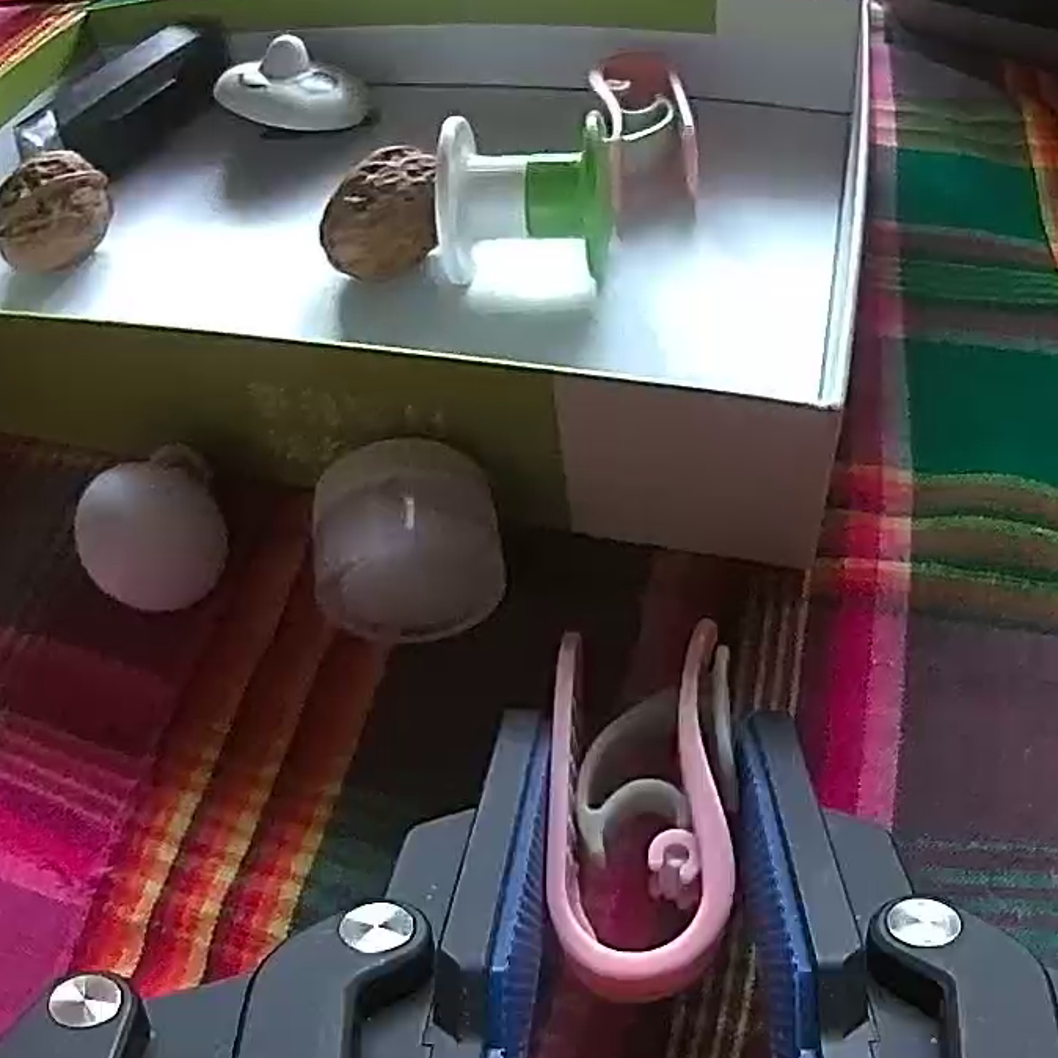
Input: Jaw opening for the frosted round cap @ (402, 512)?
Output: 2.6 cm
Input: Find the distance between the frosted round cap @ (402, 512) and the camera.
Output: 12.6 cm
